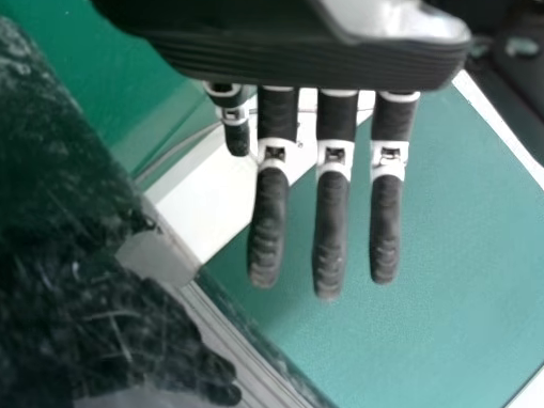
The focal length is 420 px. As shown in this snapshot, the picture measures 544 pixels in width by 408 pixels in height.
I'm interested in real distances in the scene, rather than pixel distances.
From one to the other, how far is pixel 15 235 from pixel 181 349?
38 mm

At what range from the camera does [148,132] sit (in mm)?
331

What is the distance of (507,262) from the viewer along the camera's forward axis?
0.416 m

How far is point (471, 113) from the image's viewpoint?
17.66 inches

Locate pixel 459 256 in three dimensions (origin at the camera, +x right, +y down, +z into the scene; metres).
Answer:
(0.200, 0.059, 0.421)

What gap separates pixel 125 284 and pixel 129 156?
0.281m

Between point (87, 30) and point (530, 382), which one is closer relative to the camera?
point (87, 30)

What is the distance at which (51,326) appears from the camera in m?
0.059

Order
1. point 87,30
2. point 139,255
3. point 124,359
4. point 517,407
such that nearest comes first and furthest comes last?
point 124,359
point 139,255
point 87,30
point 517,407

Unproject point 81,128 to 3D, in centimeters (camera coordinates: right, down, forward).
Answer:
(-5.6, -2.2, 11.5)

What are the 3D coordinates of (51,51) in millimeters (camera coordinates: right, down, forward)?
(-105, -70, 172)

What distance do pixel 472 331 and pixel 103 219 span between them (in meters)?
0.425

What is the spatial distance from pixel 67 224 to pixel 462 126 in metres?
0.458

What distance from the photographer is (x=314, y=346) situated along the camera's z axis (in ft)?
1.370

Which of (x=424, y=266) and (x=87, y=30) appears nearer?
(x=87, y=30)

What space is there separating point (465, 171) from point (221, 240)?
29.4 centimetres

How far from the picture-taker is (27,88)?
10.4cm

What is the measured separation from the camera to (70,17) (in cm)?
16.3

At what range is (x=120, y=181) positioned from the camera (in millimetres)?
113

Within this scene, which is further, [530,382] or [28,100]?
[530,382]

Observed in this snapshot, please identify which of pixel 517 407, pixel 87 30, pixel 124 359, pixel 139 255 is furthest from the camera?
pixel 517 407

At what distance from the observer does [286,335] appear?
0.423 m

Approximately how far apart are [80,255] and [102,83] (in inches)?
7.10
